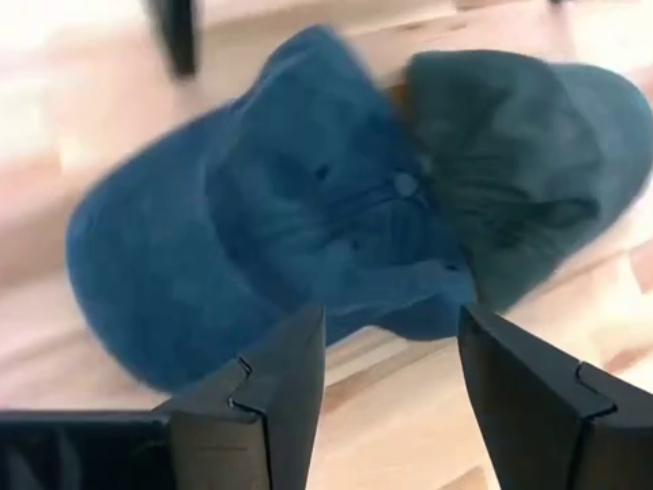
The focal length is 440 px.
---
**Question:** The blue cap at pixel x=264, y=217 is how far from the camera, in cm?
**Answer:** Roughly 23.3 cm.

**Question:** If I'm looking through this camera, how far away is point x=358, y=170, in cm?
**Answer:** Roughly 28.0 cm.

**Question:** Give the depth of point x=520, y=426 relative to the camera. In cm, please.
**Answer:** Roughly 7.2 cm.

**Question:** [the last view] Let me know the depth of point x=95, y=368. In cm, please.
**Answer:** Roughly 25.1 cm.

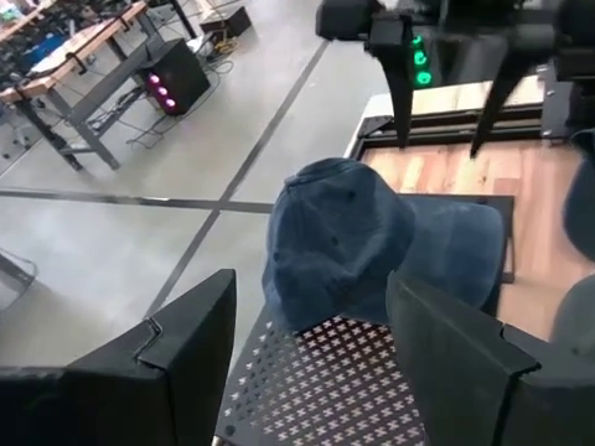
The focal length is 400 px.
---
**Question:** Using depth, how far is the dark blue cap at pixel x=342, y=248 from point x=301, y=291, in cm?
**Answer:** Roughly 5.8 cm.

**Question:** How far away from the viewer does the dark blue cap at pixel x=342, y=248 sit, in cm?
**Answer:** Roughly 39.5 cm.

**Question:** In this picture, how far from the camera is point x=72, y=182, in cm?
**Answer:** Roughly 347.0 cm.

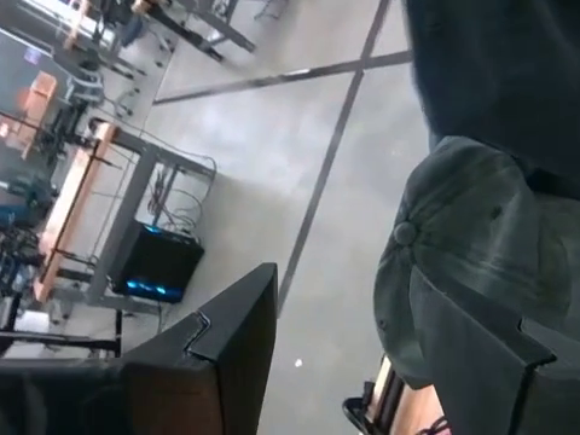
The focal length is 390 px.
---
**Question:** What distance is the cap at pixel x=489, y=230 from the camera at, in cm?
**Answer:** Roughly 25.2 cm.

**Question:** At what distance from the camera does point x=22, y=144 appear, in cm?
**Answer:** Roughly 449.0 cm.

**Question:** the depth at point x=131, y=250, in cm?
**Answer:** Roughly 264.0 cm.

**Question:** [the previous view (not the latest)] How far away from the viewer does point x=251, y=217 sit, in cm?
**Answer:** Roughly 221.2 cm.

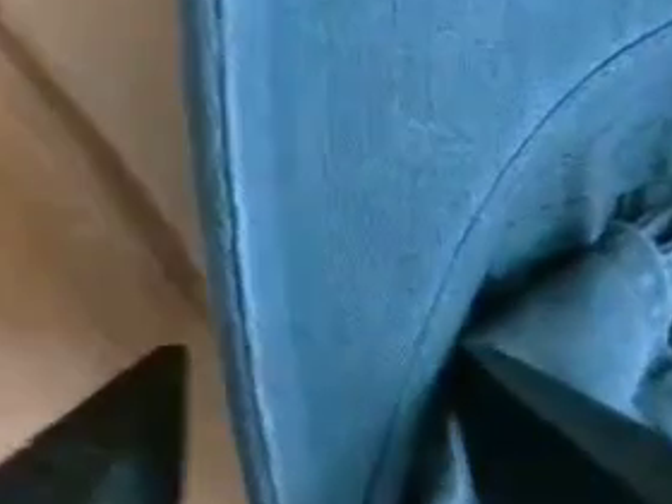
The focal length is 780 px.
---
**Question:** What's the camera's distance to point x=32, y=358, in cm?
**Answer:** Roughly 10.9 cm.

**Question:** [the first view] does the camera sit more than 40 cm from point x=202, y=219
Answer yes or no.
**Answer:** No.

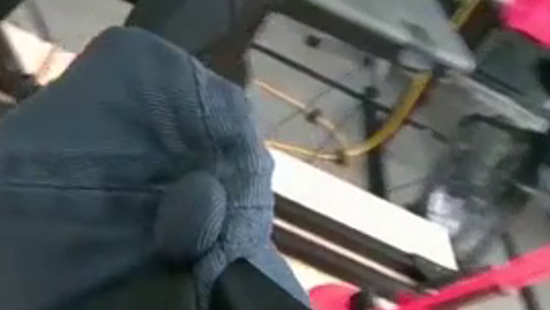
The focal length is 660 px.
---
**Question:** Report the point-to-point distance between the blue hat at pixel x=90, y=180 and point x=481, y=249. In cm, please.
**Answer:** Roughly 251.2 cm.

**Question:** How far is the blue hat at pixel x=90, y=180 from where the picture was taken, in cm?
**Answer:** Roughly 11.0 cm.

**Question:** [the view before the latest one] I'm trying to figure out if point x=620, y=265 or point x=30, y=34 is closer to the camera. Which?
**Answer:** Point x=30, y=34.

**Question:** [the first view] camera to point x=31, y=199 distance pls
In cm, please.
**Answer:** Roughly 25.3 cm.

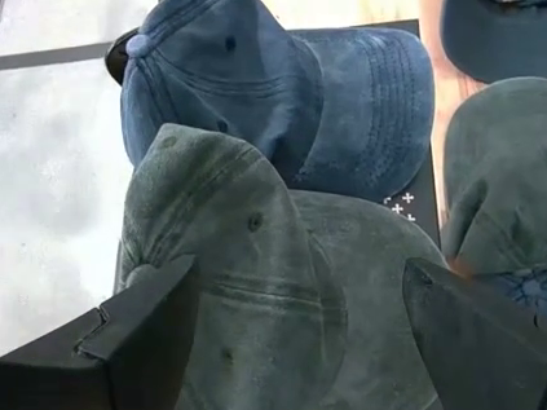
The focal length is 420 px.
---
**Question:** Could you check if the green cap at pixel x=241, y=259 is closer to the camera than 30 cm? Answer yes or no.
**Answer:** Yes.

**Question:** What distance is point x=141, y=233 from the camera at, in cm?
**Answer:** Roughly 19.3 cm.

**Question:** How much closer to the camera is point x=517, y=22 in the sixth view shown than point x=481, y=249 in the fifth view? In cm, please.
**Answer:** 200.3 cm.

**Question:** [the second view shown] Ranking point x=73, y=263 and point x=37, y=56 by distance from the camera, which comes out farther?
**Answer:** Point x=37, y=56.

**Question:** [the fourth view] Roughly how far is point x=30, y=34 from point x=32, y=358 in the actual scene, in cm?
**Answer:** Roughly 4.6 cm.

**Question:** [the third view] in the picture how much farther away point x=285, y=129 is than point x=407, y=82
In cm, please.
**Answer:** Roughly 68.7 cm.

